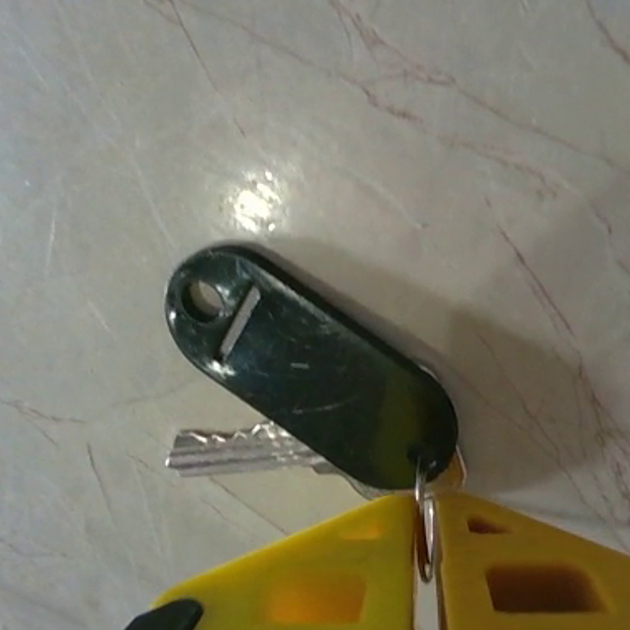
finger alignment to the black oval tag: 1.6 centimetres left, then 2.0 centimetres up
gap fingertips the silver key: 3.6 centimetres
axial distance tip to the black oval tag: 1.1 centimetres
